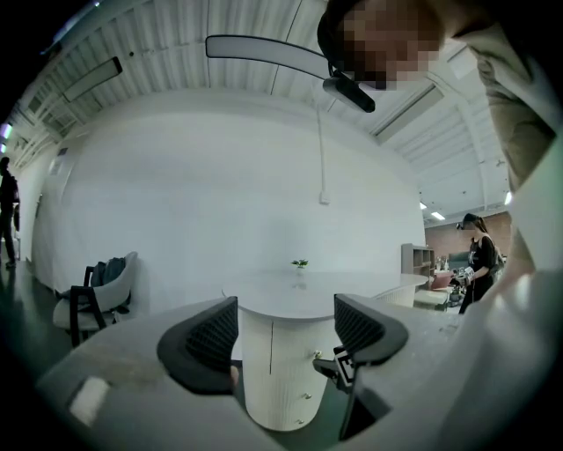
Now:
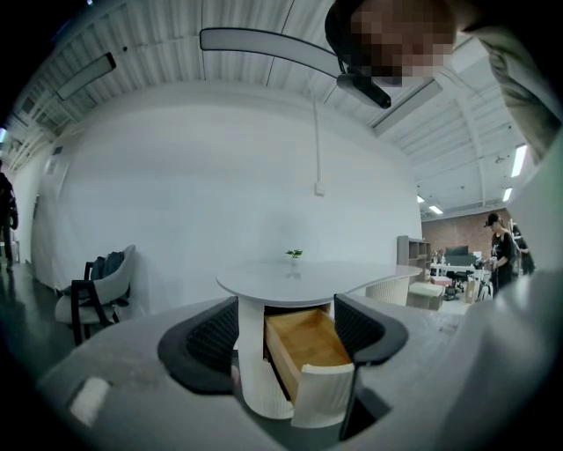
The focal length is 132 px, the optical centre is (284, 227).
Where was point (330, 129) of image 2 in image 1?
[333, 137]
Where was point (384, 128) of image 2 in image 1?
[387, 136]
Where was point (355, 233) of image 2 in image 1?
[360, 243]
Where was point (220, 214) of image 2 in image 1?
[224, 223]
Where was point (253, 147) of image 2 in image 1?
[258, 156]
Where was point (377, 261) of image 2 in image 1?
[381, 270]
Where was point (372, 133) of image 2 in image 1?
[375, 141]
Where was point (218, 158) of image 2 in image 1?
[223, 166]
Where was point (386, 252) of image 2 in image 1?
[390, 261]
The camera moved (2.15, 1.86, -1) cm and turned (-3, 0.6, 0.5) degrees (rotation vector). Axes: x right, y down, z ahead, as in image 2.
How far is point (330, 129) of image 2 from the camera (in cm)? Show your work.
In image 1: (333, 137)
Lens distortion: too large to triangulate
Estimated depth ≈ 116.7 cm
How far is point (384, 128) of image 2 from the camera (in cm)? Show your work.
In image 1: (387, 136)
Lens distortion: too large to triangulate
Estimated depth ≈ 124.1 cm
